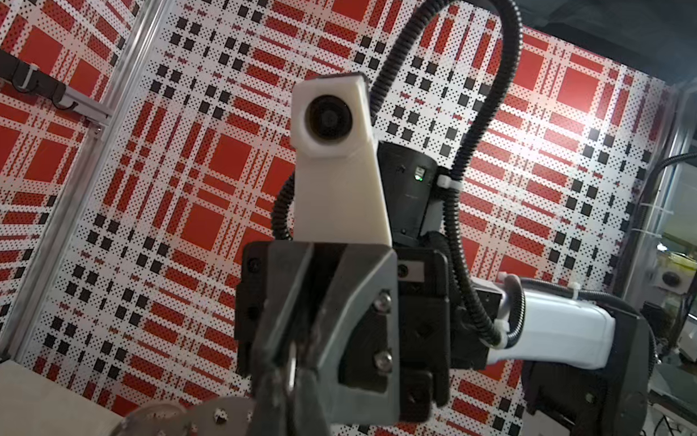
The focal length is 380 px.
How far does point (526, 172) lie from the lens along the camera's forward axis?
2.646 feet

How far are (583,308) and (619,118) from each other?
1.943 feet

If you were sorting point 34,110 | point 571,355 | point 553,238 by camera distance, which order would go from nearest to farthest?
point 571,355 → point 34,110 → point 553,238

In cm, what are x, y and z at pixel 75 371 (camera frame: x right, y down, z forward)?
(-53.4, 28.0, 70.0)

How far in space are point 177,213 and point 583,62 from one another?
85.5cm

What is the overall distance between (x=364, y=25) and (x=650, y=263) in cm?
66.9

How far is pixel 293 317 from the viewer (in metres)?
0.126

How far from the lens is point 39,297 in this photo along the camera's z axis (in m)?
0.675

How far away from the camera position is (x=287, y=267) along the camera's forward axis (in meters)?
0.147

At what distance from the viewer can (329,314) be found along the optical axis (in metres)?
0.123

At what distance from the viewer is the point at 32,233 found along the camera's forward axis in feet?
2.049

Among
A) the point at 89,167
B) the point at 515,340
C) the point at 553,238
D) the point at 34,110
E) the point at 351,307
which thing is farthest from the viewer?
the point at 553,238

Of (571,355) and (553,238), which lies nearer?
(571,355)

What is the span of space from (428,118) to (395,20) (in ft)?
0.652

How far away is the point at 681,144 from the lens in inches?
32.07

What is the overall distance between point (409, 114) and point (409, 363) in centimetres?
64.3

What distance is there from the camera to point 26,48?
0.453 metres

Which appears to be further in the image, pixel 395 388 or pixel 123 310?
pixel 123 310

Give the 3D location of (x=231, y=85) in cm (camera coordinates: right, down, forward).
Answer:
(-23.9, -25.2, 72.8)

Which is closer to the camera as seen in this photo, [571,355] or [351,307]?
[351,307]

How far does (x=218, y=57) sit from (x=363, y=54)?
29.4cm

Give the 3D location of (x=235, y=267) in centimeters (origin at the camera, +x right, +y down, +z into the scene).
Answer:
(-22.6, 8.8, 73.7)

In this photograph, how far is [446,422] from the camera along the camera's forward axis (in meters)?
0.792
